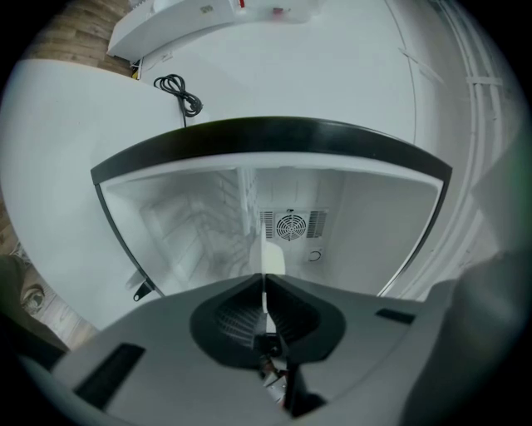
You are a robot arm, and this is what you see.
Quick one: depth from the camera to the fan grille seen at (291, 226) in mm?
328 mm

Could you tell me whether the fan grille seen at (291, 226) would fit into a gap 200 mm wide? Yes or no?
yes

